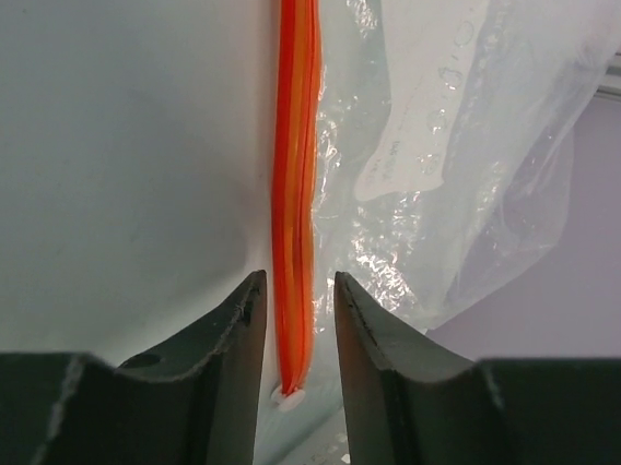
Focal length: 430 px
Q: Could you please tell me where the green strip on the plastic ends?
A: The strip is actually orange-red rather than green, and it ends near the gripper's fingertips.
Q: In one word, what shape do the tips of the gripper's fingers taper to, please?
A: Pointed
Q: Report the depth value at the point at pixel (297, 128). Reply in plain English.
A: The point at pixel (297, 128) sits about 138 mm away.
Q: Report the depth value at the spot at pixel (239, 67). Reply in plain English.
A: The camera is 125 mm from the spot at pixel (239, 67).
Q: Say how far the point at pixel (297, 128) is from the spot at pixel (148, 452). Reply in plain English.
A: It's about 109 mm.
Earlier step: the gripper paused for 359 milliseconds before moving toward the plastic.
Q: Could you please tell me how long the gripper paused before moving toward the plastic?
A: 359 milliseconds
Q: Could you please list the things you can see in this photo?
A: A clear plastic bag with a coloured strip and a small white piece at its end, a pale surface, and the dark gripper fingers are in view.
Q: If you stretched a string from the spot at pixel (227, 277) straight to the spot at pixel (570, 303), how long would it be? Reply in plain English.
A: Looks like 351 mm.
